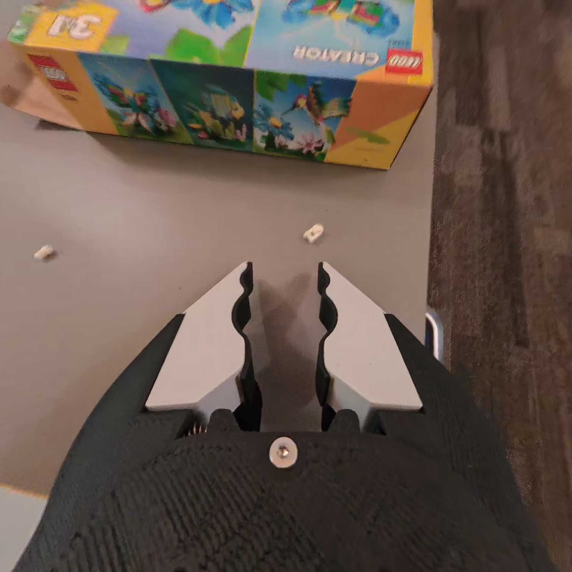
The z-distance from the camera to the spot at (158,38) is 148 mm.
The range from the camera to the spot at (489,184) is 1014 mm.
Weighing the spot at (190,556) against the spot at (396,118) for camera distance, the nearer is the spot at (190,556).
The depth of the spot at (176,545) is 39 mm.
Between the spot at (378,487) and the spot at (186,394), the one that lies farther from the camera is the spot at (186,394).
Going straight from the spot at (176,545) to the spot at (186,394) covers 31 mm.
